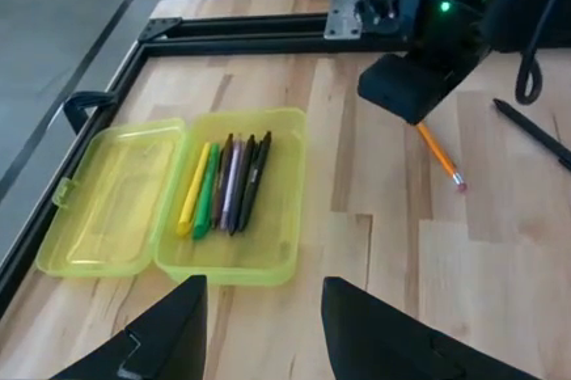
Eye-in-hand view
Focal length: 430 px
Input: Is the orange pencil on the left or right of the gripper as seen in the photo?
Output: right
Input: how far do the fingers have to go forward to get to the orange pencil
Output: 37.0 cm
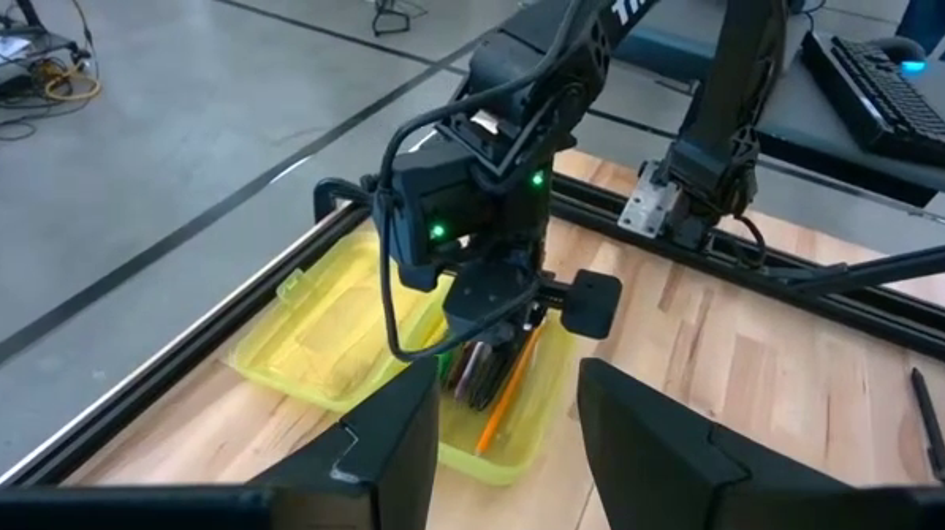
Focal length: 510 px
Input: how far do the fingers have to go forward to get to the orange pencil
Output: 31.1 cm
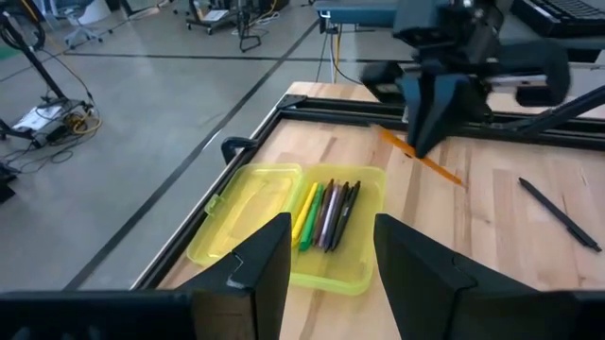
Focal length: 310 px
Input: how far do the fingers have to go forward to get to the yellow pen at <309, 198>
Output: 37.9 cm
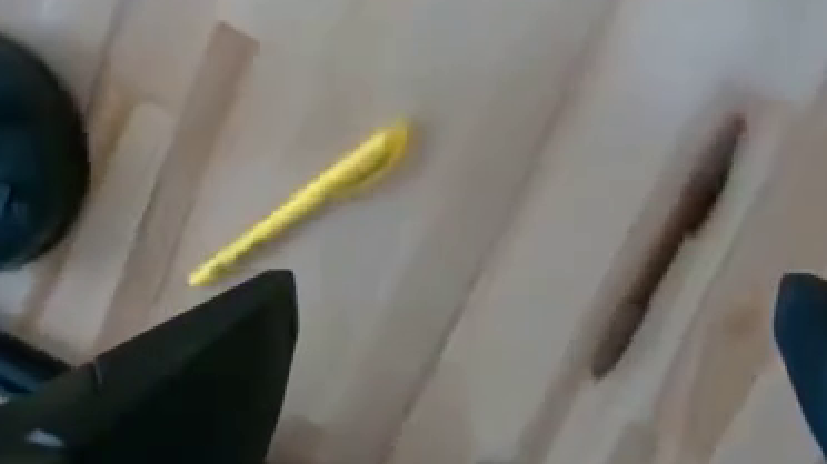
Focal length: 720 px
Input: how far do the fingers have to go forward to get to the yellow pen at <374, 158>
Output: 22.4 cm
